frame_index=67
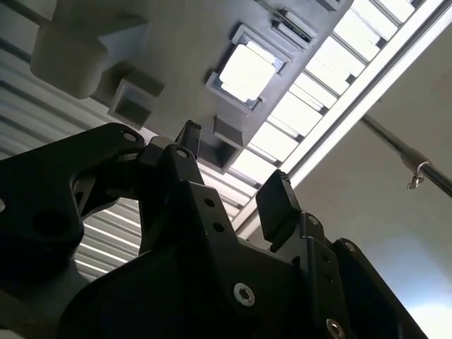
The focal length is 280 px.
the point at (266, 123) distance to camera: 30.8 centimeters
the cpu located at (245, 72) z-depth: 25.8 centimeters
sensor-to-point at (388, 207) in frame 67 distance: 146.9 centimeters
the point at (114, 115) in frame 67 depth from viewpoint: 25.4 centimeters
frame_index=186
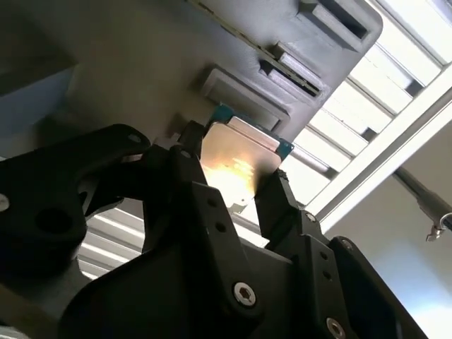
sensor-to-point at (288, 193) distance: 13.5 centimeters
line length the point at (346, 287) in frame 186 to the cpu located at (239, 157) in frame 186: 7.4 centimeters
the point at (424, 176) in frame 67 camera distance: 43.2 centimeters
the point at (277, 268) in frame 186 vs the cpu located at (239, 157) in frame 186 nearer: the point at (277, 268) in frame 186
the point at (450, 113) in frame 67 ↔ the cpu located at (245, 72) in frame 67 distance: 132.9 centimeters
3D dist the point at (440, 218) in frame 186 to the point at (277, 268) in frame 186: 38.1 centimeters
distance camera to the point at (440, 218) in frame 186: 35.8 centimeters
